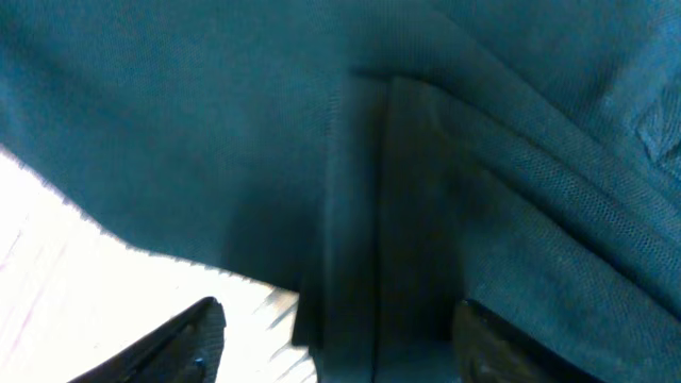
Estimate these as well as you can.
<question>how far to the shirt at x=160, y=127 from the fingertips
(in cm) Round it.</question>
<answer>About 8 centimeters.</answer>
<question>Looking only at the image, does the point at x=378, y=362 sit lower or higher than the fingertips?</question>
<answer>Lower.</answer>
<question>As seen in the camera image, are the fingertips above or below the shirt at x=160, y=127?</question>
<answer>Below.</answer>
